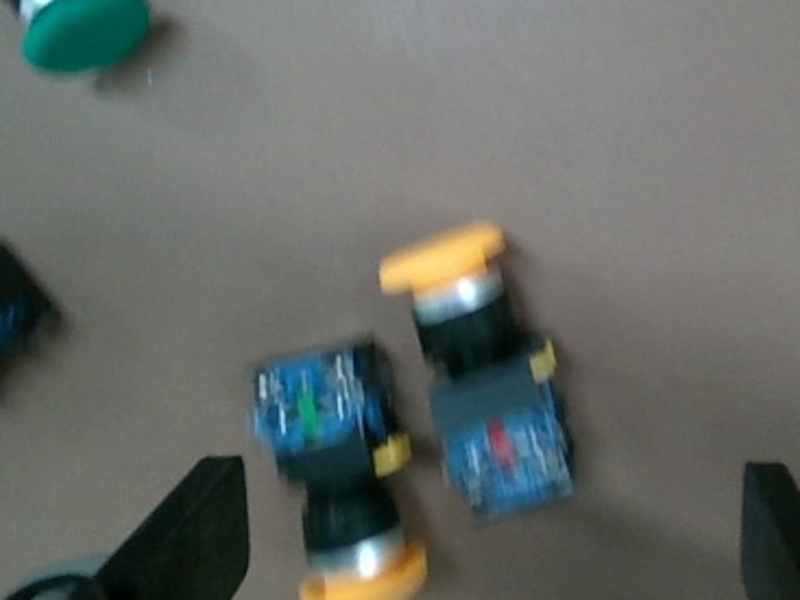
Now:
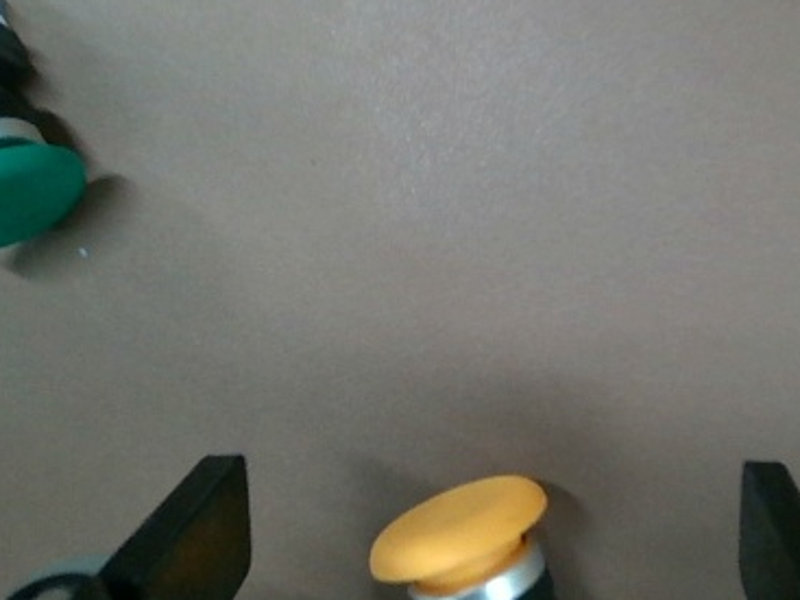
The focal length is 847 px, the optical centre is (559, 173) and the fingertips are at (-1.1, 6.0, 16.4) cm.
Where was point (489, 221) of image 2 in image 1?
[462, 49]
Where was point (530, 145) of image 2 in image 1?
out of view
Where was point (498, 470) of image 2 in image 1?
[470, 218]
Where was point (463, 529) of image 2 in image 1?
[444, 250]
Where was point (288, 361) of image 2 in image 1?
[313, 154]
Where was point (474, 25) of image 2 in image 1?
out of view
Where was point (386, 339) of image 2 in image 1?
[386, 136]
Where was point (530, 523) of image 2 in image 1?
[493, 253]
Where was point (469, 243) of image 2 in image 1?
[447, 65]
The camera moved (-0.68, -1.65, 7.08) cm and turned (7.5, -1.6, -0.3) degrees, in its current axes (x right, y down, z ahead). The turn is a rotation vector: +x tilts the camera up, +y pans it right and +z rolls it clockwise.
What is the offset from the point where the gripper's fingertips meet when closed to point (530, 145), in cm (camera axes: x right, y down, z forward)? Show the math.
Same point in image 1: out of view, so can't triangulate
Estimated depth ≈ 20.5 cm
Right of the camera = (x - centre x) · depth / focal length = (530 - 559) · 20.5 / 847 = -0.7 cm
Down from the camera = (y - centre y) · depth / focal length = (145 - 173) · 20.5 / 847 = -0.7 cm
From the fingertips = (right, down, depth) - fingertips = (-0.7, -0.7, 20.5) - (-1.1, 6.0, 16.4) = (0.4, -6.7, 4.1) cm
Would closing now pinch that exact spot? no
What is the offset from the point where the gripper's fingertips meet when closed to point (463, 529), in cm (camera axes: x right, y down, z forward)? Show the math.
Same point in image 1: (444, 250)
Lens distortion: small
Without the rotation = (444, 250) rotated by (-7.5, 1.6, 0.3) degrees = (465, 363)
Disparity in y = 363 - 529 = -166 px
Pixels from centre = 363 - 173 = 190 px
Depth = (focal length · move down - pixels from centre · move ahead) / disparity = (847 · (-1.65) - 190 · 7.08) / (-166) = (-1397.55 - 1345.2) / (-166) = -2742.75 / (-166) = 16.5 cm
Right of the camera = (x - centre x) · depth / focal length = (463 - 559) · 16.5 / 847 = -1.9 cm
Down from the camera = (y - centre y) · depth / focal length = (529 - 173) · 16.5 / 847 = 6.9 cm
From the fingertips = (right, down, depth) - fingertips = (-1.9, 6.9, 16.5) - (-1.1, 6.0, 16.4) = (-0.8, 0.9, 0.1) cm
Would closing now pinch that exact spot? maybe
